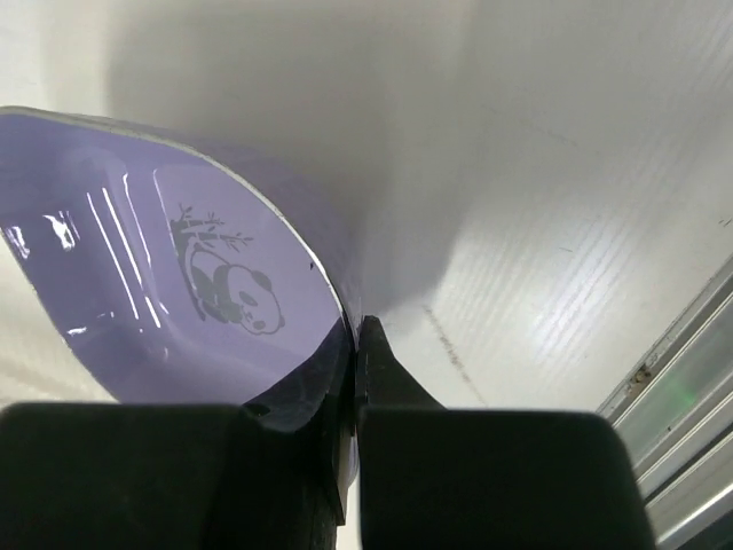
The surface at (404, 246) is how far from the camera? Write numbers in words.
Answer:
eighteen centimetres
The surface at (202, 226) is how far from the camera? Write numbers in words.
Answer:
nineteen centimetres
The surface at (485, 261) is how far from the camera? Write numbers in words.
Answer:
eighteen centimetres
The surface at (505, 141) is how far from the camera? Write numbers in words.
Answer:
fifteen centimetres
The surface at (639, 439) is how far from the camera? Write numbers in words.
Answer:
twenty-one centimetres
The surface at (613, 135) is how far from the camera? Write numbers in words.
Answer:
fourteen centimetres
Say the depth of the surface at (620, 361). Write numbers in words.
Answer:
eighteen centimetres
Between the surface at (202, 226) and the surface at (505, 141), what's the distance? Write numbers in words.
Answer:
twelve centimetres
